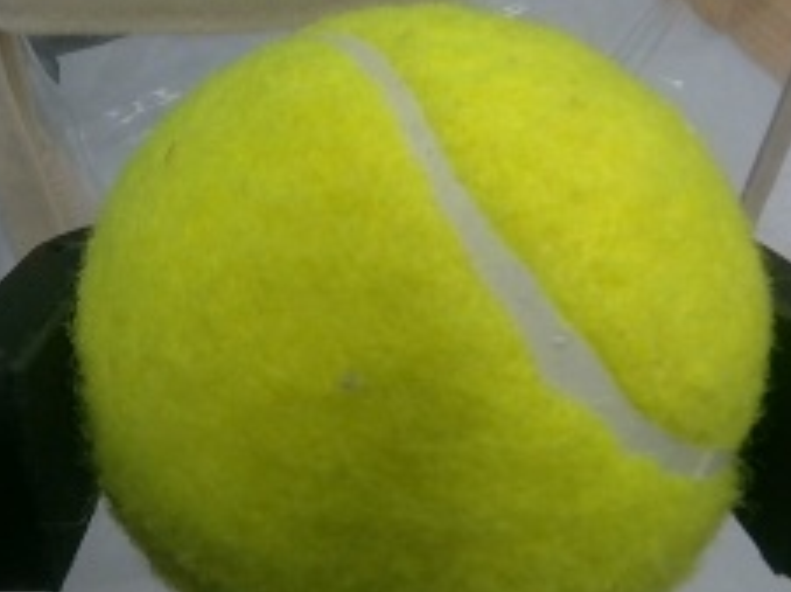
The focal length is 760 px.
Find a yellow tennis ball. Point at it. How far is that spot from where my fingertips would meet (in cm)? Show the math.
Where the fingertips would meet: at (394, 331), depth ≈ 11.2 cm
Yellow tennis ball: at (418, 341), depth ≈ 5.9 cm
Forward = object depth - fingertip depth = 5.9 - 11.2 = -5.3 cm
Right of the fingertips ≈ -0.2 cm
Down from the fingertips ≈ -0.2 cm
Total distance = sqrt(forward^2 + right^2 + down^2) = sqrt((-5.3)^2 + (-0.2)^2 + (-0.2)^2) = 5.3 cm
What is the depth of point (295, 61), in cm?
6.9
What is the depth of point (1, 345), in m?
0.075
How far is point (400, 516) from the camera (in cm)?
6.1
